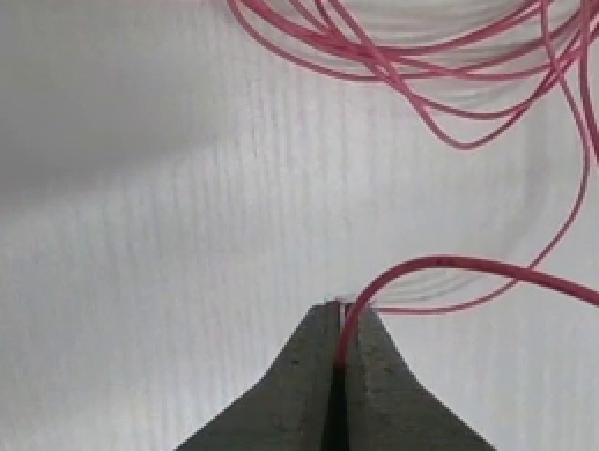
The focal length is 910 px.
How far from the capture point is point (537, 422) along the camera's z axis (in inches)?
9.87

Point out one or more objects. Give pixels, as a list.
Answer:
- red-pink cable (530, 31)

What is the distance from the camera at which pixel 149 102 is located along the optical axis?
179 mm

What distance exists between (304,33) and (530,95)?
0.191 ft

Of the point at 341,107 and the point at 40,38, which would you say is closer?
the point at 40,38

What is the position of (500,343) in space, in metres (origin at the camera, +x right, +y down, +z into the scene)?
(0.051, 0.031, 0.234)

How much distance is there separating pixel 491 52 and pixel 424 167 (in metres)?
0.030

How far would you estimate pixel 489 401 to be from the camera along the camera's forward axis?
0.792 feet

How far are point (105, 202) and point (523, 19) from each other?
0.097m

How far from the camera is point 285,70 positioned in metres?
0.185

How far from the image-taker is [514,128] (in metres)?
0.207

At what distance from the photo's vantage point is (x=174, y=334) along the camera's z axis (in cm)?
20.3

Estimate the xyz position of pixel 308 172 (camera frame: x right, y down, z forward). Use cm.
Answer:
(0.1, -1.1, 19.6)

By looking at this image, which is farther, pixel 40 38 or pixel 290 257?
pixel 290 257

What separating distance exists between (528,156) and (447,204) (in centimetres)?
2.3

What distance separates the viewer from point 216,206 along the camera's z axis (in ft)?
0.634

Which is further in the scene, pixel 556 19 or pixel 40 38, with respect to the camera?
pixel 556 19

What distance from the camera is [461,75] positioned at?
0.647ft
